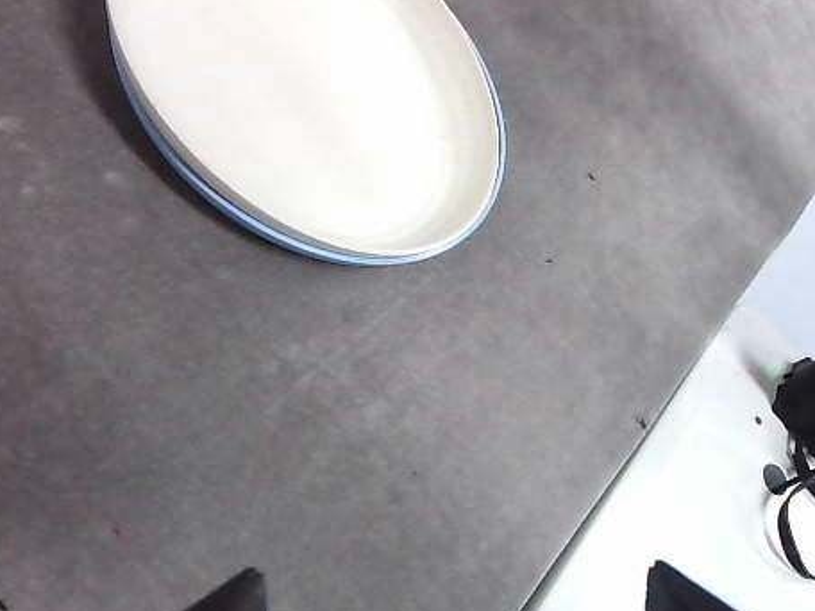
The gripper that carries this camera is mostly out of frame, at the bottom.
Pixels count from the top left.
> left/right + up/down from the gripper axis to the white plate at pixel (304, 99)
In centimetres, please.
left: 7.8 / up: 6.7
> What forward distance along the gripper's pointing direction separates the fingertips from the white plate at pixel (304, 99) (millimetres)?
326
